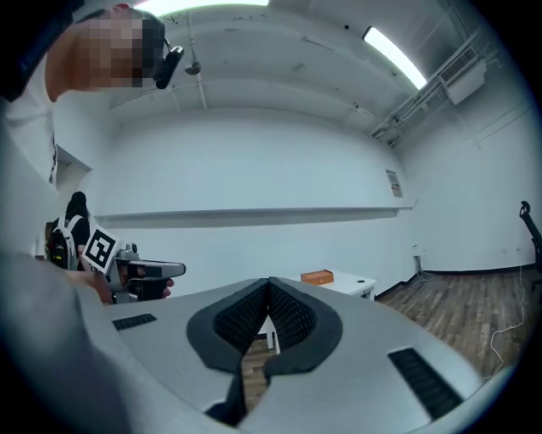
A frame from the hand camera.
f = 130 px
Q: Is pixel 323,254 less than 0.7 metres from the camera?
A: nope
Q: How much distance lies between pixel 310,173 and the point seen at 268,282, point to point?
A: 1.61 metres
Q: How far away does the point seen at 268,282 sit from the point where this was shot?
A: 0.10 metres
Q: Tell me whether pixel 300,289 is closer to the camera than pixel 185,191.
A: yep
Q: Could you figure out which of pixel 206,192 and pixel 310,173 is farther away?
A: pixel 310,173
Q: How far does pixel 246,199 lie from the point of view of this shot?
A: 1.30 metres
